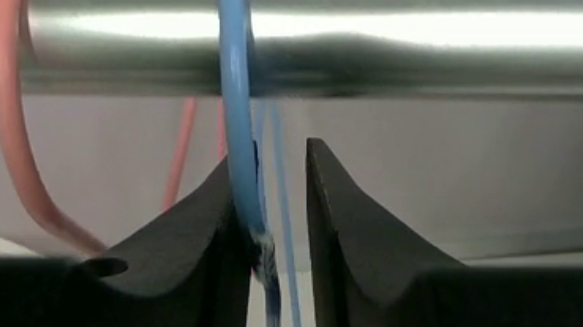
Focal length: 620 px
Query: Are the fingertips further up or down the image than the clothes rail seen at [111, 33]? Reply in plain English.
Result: In the image, the fingertips appear further down.
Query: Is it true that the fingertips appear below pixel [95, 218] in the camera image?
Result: No.
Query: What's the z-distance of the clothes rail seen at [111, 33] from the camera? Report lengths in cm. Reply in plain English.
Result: Along the camera's viewing axis, the clothes rail seen at [111, 33] is 9.3 centimeters out.
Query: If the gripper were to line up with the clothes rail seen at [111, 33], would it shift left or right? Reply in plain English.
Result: Horizontally, the clothes rail seen at [111, 33] is offset from the gripper to the left.
